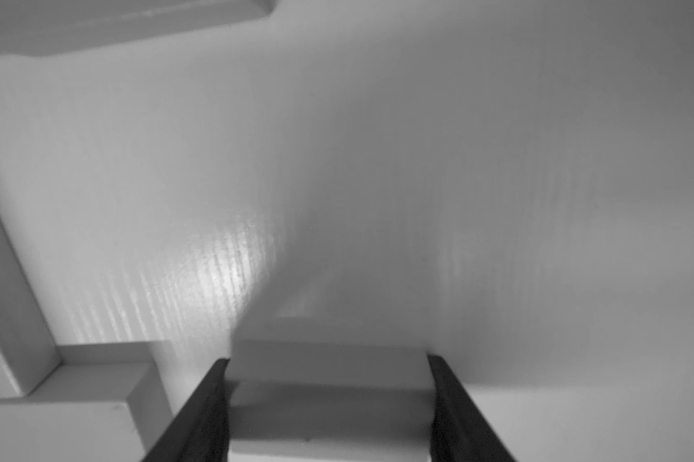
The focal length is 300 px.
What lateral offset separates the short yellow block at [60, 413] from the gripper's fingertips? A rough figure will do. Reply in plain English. For the fingers to line up with the short yellow block at [60, 413], the hand should shift 82 millimetres to the left.
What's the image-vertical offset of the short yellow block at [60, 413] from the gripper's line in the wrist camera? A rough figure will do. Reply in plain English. In the end effector frame, the vertical misalignment between the approach axis and the short yellow block at [60, 413] is 7 millimetres down.
